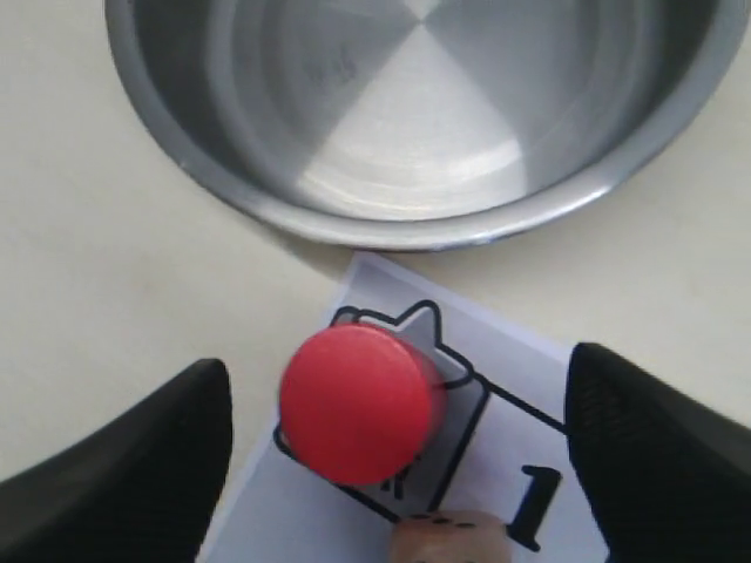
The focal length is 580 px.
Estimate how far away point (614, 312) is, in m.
0.170
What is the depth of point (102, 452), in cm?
8.1
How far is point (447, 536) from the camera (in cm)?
14.1
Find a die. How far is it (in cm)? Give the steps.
Position in the image: (452, 541)
Endpoints: (392, 536), (507, 536)
Span in the image = 507 − 392 = 115 px
True span ≈ 2.9 cm
Depth = focal length × true span / span in the image = 580 × 2.9 / 115 = 14.6 cm
